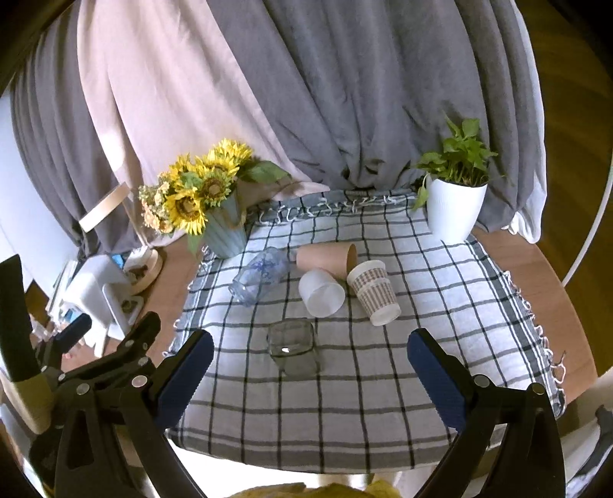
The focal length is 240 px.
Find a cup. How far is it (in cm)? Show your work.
Pixel: (369, 280)
Edges: (360, 301), (391, 283)
Size in the image = sqrt((391 - 360)^2 + (301 - 283)^2) = 36 px
Actual size: about 5.8 cm
Depth = focal length * actual size / size in the image = 240 * 5.8 / 36 = 38.7 cm
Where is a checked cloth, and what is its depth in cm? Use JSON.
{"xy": [367, 415], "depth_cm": 26.9}
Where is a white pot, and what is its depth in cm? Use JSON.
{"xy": [454, 206], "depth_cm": 39.4}
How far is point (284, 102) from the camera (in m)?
0.432
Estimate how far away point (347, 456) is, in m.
0.232
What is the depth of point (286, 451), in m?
0.249
